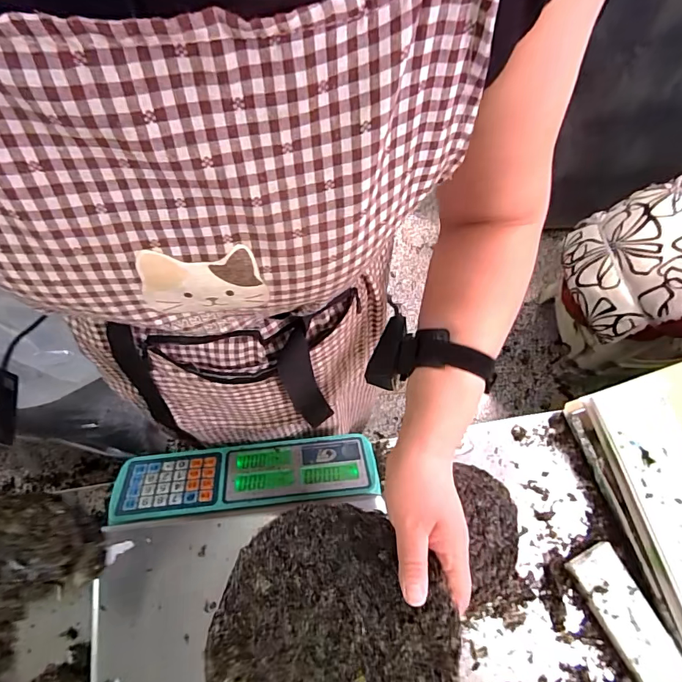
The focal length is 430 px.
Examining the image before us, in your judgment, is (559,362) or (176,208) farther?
(559,362)

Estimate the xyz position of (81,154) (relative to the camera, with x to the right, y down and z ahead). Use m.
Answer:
(-0.107, -0.075, 0.177)

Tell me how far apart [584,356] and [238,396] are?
3.795ft

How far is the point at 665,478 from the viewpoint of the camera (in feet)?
2.059

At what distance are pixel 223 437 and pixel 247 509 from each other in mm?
107

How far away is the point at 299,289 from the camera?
246 millimetres

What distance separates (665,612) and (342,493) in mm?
508

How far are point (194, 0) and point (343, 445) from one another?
0.483 meters

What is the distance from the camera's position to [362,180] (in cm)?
20.4

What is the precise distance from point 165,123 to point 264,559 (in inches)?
13.50

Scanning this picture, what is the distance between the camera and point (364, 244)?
23.6 cm

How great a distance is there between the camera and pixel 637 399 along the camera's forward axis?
26.24 inches

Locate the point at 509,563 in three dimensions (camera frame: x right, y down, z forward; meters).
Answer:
(0.245, 0.330, 0.619)

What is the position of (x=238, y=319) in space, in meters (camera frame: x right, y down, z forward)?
(-0.070, -0.013, 0.286)

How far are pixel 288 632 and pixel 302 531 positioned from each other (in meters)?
0.079

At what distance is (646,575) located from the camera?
622mm

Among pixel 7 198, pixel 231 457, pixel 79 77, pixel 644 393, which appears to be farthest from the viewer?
pixel 644 393

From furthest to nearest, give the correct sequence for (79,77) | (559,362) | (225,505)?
(559,362), (225,505), (79,77)

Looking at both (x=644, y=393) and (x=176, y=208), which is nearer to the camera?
(x=176, y=208)

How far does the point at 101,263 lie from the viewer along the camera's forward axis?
20.7 cm

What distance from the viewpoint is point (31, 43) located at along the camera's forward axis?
0.477ft

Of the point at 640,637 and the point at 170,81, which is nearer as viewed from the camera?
the point at 170,81

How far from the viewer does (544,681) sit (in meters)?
0.584
